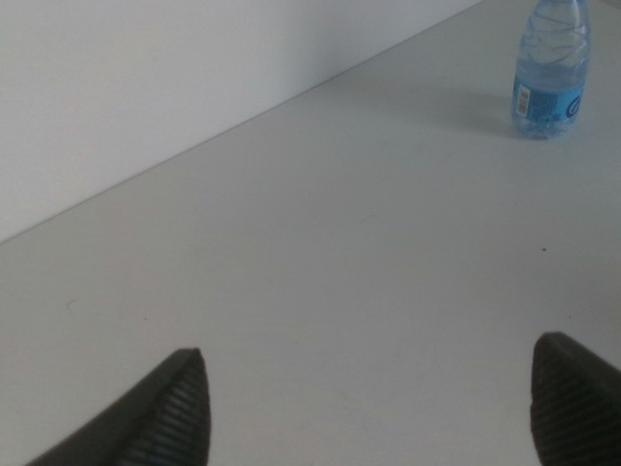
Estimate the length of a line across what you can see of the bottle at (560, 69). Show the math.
Physical span ≈ 6.3 cm
Opposite edges: (516, 64), (587, 72)
Span in the image = √((587 − 516)² + (72 − 64)²) = 71 px
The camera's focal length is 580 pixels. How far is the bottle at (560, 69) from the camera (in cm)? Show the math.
Distance from the camera = focal length × physical span ÷ span in the image = 580 × 6.3 ÷ 71 = 51.5 cm
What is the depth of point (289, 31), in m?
0.617
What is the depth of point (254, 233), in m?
0.542
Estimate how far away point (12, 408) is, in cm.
44.8
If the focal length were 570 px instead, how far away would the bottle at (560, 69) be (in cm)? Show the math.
Distance from the camera = focal length × physical span ÷ span in the image = 570 × 6.3 ÷ 71 = 50.6 cm
